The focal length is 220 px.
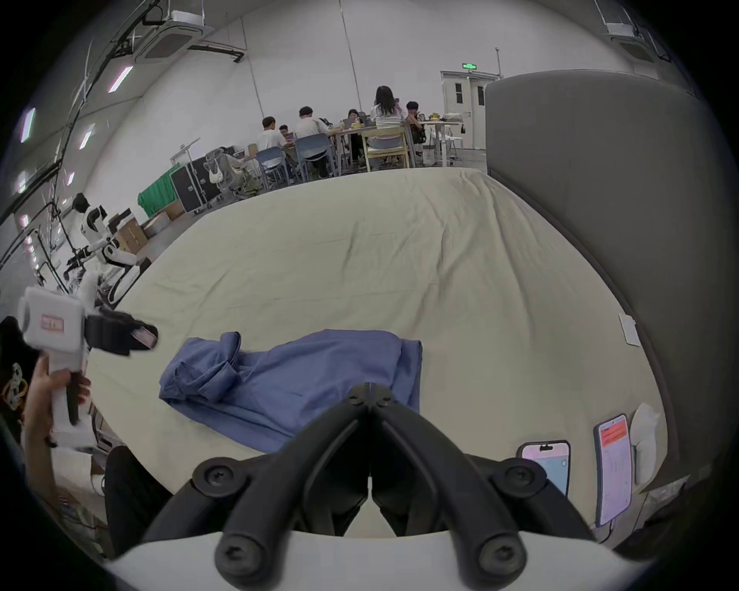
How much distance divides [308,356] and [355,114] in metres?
4.99

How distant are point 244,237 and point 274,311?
0.51m

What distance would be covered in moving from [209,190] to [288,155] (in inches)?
110.39

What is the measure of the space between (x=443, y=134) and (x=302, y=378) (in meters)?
3.14

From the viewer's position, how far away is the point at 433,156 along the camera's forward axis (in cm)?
303.5

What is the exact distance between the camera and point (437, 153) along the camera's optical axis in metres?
3.03

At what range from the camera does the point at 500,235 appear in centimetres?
49.1

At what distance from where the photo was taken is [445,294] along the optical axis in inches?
15.09

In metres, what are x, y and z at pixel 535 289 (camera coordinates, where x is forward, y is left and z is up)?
(0.352, -0.327, 0.012)

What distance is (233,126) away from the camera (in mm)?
4173

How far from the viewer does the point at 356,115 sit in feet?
11.38

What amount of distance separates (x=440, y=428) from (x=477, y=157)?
5.27m

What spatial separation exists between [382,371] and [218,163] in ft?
13.38

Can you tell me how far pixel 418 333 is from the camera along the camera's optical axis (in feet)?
1.09

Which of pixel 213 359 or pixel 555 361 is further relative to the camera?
pixel 213 359

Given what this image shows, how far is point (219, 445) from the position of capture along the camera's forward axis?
0.23 meters

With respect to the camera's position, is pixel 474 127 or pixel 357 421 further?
pixel 474 127

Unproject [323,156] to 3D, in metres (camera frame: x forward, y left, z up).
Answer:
(2.810, 0.685, 2.080)

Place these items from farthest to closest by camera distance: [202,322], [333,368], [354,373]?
1. [202,322]
2. [333,368]
3. [354,373]

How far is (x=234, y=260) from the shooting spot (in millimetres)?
621

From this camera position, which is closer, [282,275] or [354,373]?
[354,373]

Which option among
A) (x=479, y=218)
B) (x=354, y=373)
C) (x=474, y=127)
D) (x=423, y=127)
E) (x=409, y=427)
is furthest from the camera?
(x=474, y=127)

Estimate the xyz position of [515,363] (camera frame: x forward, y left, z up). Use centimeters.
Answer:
(26.5, -21.4, -9.8)
